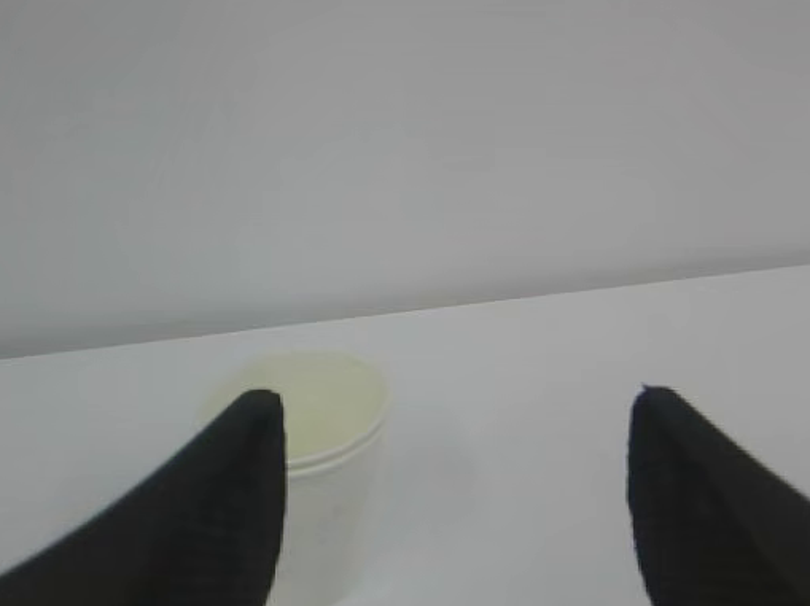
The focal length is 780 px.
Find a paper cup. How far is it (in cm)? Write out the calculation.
Pixel: (333, 393)
Edges: (281, 355), (356, 580)
Size in pixels = sqrt((356 - 281)**2 + (580 - 355)**2) = 237 px
Real size ~ 9.7 cm
Distance from the camera = focal length * real size / size in pixels = 780 * 9.7 / 237 = 31.9 cm
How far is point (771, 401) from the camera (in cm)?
44.6
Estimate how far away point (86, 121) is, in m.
0.43
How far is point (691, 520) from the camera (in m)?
0.09
